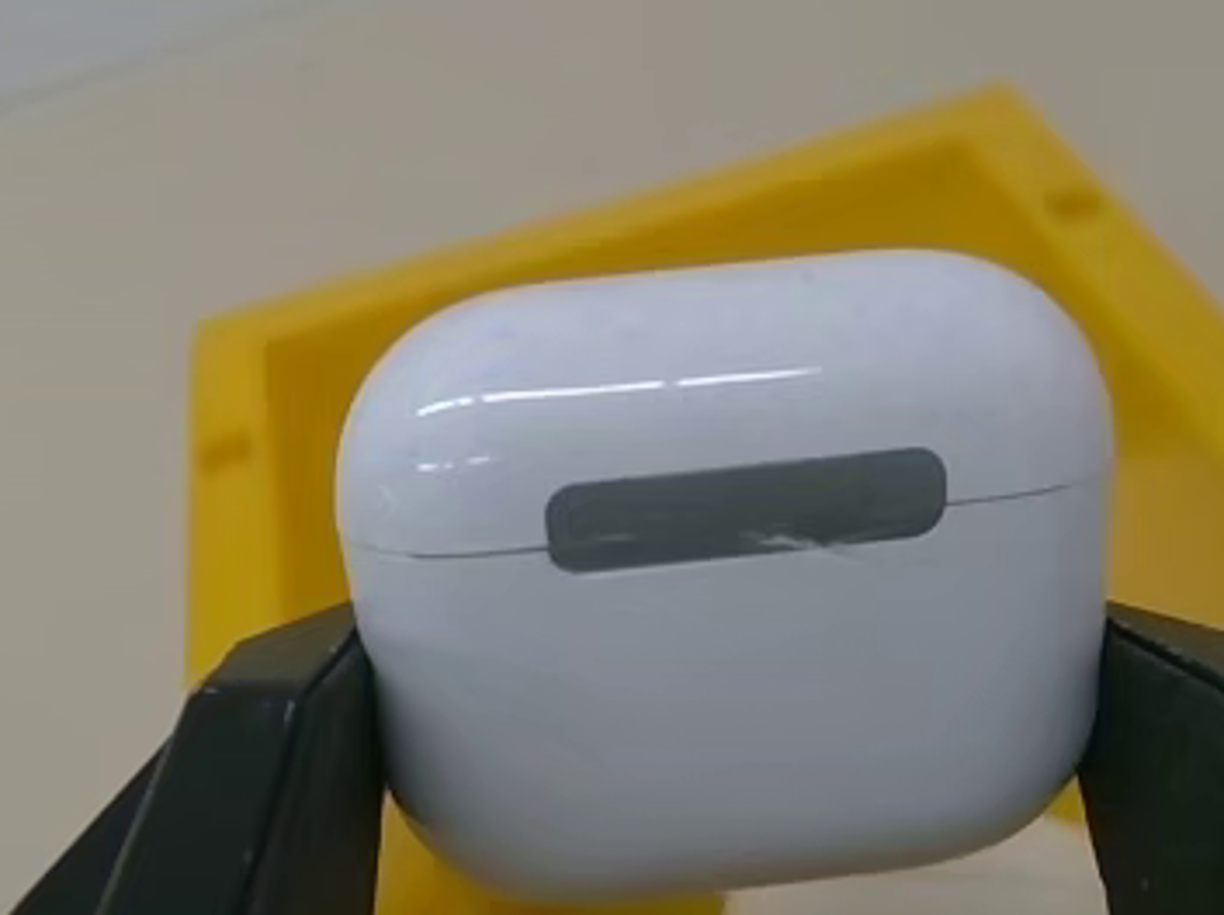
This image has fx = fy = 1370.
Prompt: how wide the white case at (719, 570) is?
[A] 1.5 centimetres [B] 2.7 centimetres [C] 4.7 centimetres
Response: [C] 4.7 centimetres

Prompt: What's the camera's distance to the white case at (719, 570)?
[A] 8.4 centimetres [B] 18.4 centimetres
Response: [A] 8.4 centimetres

